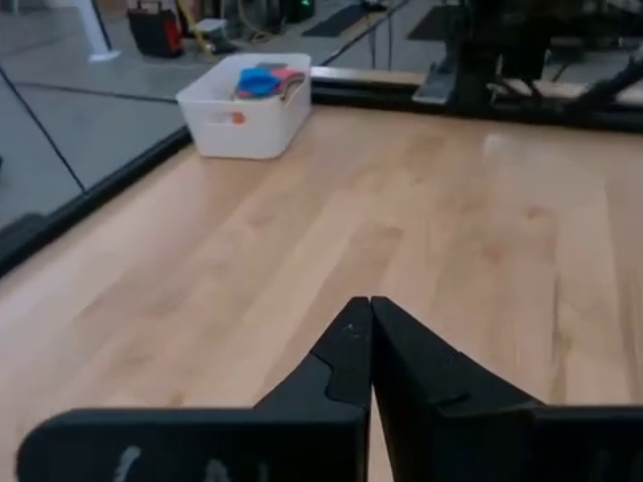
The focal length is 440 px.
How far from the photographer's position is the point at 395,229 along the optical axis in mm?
446

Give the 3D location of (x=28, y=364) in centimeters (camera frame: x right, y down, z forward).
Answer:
(-23.1, 9.8, 34.4)

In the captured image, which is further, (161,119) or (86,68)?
(86,68)

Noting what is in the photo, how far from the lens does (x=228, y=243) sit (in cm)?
45.2

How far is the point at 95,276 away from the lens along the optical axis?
16.67 inches

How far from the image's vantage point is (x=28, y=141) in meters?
2.83

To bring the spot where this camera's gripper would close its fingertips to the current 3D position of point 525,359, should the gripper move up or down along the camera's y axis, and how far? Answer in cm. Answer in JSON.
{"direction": "down", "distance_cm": 6.6}

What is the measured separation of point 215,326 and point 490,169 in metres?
0.37

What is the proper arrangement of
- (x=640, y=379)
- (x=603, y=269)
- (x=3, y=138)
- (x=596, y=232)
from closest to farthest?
(x=640, y=379)
(x=603, y=269)
(x=596, y=232)
(x=3, y=138)

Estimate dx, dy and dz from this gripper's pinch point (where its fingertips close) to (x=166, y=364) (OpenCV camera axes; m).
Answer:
(-0.131, 0.075, 0.225)

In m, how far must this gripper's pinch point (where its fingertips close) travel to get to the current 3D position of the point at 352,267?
0.30

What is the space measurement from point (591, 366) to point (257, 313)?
0.26 m

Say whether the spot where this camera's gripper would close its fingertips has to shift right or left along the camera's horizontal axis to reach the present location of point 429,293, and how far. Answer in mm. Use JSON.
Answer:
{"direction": "right", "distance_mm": 80}

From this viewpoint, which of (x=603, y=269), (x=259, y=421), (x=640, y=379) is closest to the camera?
(x=259, y=421)

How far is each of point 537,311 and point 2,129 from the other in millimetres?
3617

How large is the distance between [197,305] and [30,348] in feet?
0.45

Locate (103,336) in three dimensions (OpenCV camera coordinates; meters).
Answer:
(-0.180, 0.080, 0.361)

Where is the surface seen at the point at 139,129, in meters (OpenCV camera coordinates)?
(-1.185, -0.730, 2.862)

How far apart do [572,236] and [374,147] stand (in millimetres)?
277

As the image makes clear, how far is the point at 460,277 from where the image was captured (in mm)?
383

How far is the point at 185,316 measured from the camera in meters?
0.37

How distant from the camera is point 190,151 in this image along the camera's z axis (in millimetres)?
625

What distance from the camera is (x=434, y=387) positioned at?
0.06m

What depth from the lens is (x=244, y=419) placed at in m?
0.04

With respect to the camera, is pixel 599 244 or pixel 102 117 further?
pixel 102 117

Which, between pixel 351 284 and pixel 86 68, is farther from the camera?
pixel 86 68

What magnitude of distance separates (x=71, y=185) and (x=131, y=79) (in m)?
1.71
